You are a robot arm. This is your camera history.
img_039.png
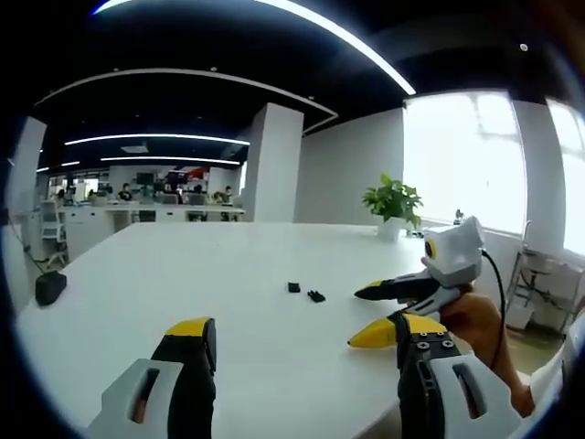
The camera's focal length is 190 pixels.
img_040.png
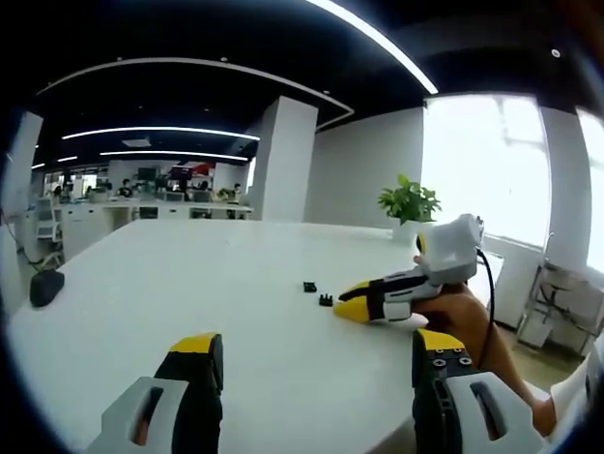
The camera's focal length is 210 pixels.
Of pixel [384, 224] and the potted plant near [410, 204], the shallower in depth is the potted plant near [410, 204].
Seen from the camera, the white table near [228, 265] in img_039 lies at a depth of 39 centimetres.
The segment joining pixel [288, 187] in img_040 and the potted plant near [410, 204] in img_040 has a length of 281 centimetres.
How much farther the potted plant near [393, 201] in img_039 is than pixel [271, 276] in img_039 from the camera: 61 centimetres.
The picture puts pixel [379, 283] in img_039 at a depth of 28 centimetres.
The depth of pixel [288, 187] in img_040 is 359 centimetres.
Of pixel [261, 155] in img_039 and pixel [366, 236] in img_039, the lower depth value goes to pixel [366, 236] in img_039.
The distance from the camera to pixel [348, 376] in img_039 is 14 centimetres.
